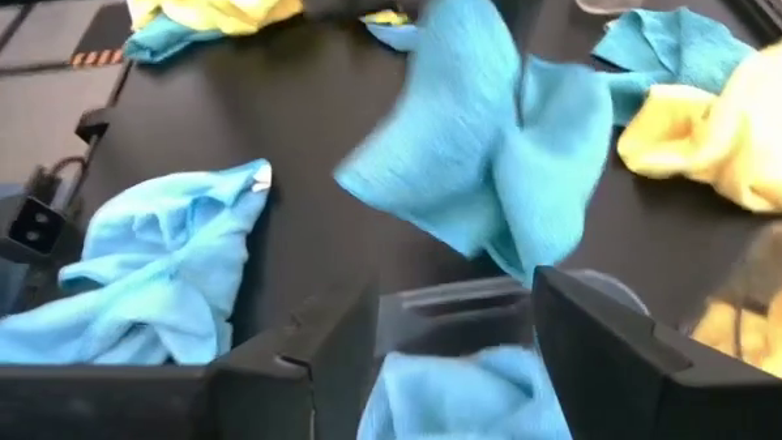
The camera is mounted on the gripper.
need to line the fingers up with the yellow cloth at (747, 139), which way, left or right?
Right!
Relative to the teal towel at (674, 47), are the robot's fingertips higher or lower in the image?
The robot's fingertips are lower in the image.
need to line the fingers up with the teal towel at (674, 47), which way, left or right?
Right!
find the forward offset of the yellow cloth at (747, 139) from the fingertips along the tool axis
216 millimeters in the pointing direction.
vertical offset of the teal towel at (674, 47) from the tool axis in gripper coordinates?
It's 57 millimeters up.
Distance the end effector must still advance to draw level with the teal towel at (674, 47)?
368 millimeters along the approach axis.
